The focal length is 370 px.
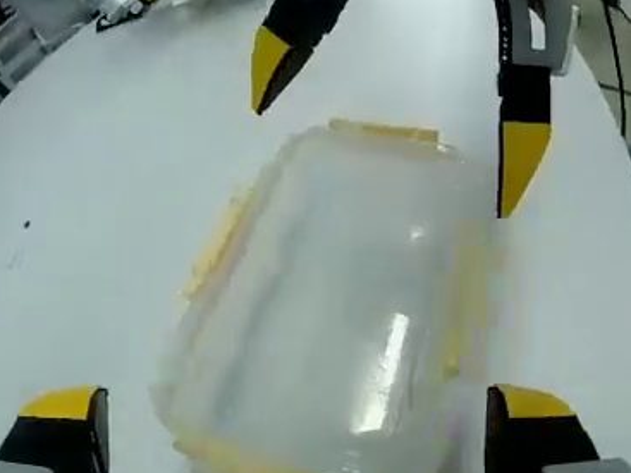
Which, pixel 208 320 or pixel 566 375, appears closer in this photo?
pixel 566 375

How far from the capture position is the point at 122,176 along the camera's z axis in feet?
1.070

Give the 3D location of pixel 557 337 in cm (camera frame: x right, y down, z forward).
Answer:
(14.4, 6.2, 17.7)

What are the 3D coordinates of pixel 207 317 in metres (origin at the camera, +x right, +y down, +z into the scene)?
(-0.070, 0.053, 0.225)

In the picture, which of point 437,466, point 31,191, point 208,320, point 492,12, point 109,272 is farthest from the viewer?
point 492,12

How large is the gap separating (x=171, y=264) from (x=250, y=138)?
137 mm

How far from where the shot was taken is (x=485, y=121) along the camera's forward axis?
0.287 meters

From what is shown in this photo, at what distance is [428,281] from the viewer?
0.706 ft

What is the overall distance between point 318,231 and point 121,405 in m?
0.180

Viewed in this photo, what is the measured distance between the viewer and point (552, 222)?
22.0 centimetres

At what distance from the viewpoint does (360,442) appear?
16.8 cm

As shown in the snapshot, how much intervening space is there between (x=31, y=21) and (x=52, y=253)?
2.400 metres

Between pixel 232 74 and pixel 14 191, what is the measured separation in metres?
0.342

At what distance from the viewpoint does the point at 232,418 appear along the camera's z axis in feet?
0.608

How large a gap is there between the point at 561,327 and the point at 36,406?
24.9 cm

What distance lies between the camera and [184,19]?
58.7 centimetres

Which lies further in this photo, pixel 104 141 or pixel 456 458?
pixel 104 141

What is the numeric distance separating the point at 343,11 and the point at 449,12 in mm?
159

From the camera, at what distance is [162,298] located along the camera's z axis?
0.238 meters

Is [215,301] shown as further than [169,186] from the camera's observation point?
No

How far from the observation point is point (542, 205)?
230 millimetres

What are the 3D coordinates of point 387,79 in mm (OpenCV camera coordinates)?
(73, -158, 342)

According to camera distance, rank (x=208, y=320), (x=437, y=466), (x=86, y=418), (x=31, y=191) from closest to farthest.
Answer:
(x=86, y=418)
(x=437, y=466)
(x=208, y=320)
(x=31, y=191)
